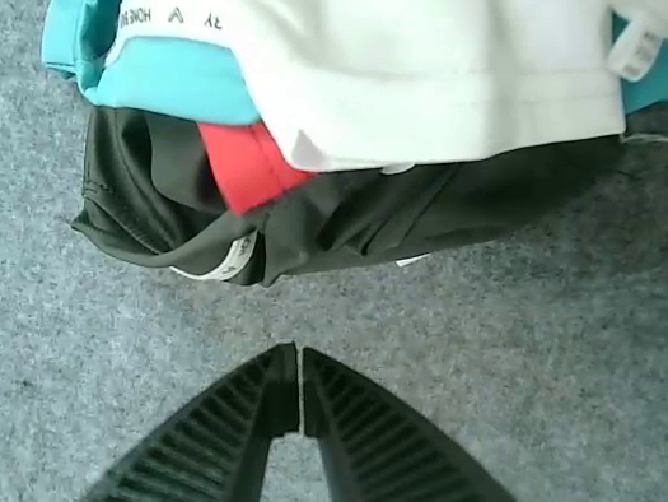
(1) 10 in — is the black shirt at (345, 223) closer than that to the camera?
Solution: Yes
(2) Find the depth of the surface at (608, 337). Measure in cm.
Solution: Looking through the camera, the surface at (608, 337) is about 20.3 cm away.
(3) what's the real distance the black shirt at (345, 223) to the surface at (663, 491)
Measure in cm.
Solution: Measured point to point, the black shirt at (345, 223) and the surface at (663, 491) are 14.5 cm apart.
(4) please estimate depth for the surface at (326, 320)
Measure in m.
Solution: The surface at (326, 320) sits 0.230 m from the camera.
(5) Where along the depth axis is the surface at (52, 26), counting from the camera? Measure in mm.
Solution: The range from the camera to the surface at (52, 26) is 233 mm.
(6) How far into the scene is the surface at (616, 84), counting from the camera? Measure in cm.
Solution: The camera sees the surface at (616, 84) at a depth of 14.4 cm.
